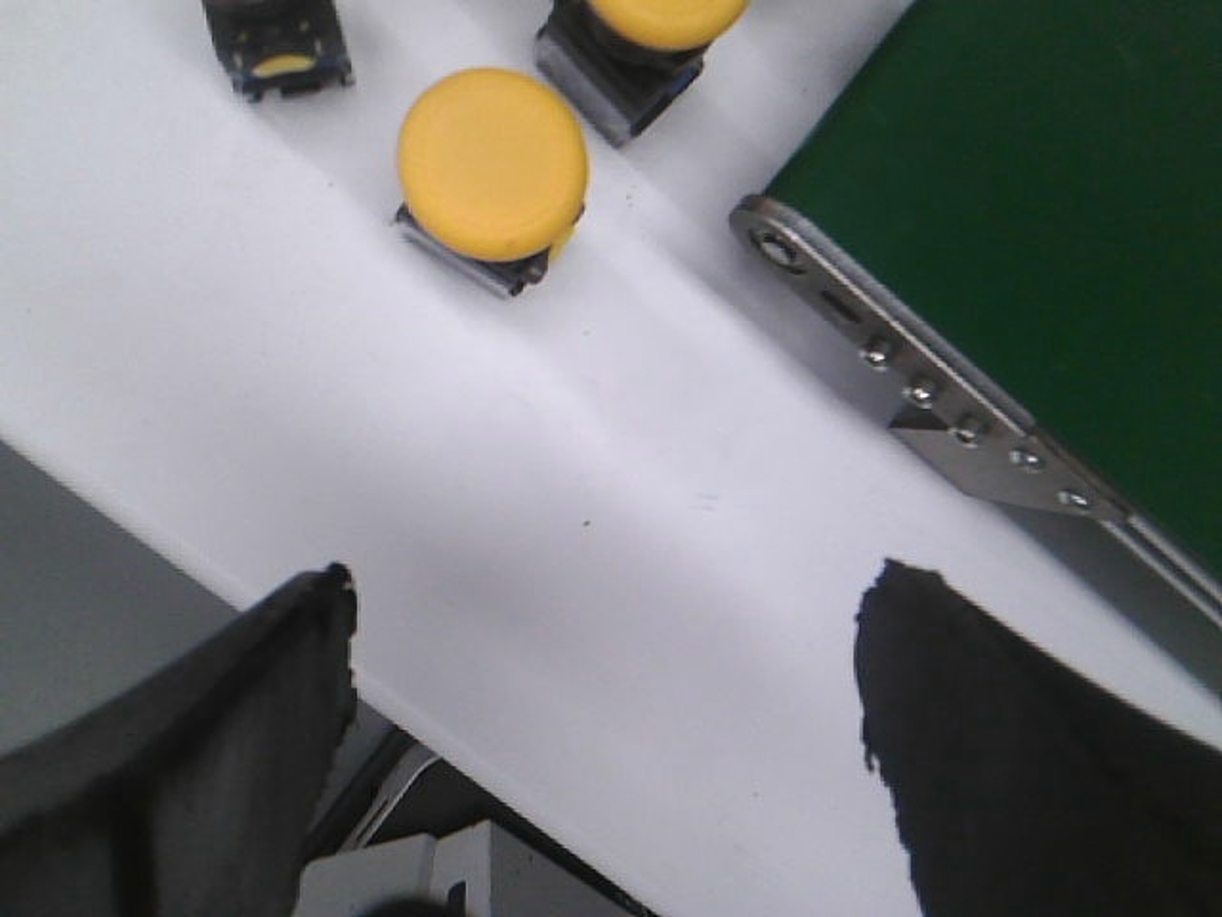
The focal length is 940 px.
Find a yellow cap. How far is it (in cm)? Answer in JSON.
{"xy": [493, 167], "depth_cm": 18.8}
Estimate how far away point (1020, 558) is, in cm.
29.3
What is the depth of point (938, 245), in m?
0.210
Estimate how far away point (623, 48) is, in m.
0.218
